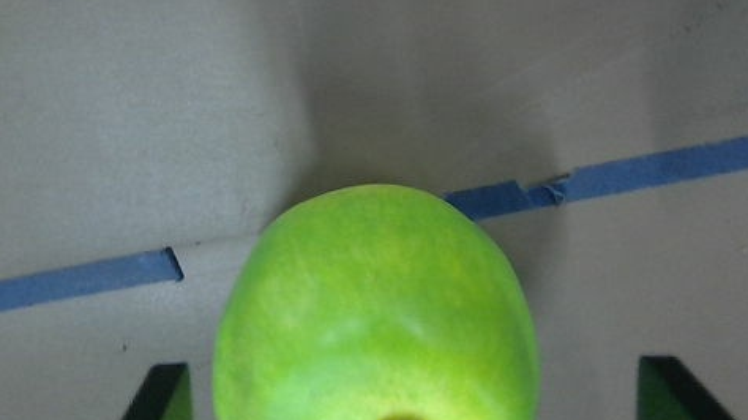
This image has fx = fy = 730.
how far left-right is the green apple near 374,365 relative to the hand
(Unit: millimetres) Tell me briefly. From here, 8 millimeters left.
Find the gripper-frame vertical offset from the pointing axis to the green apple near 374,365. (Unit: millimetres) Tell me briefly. Shift 8 millimeters up to line up.
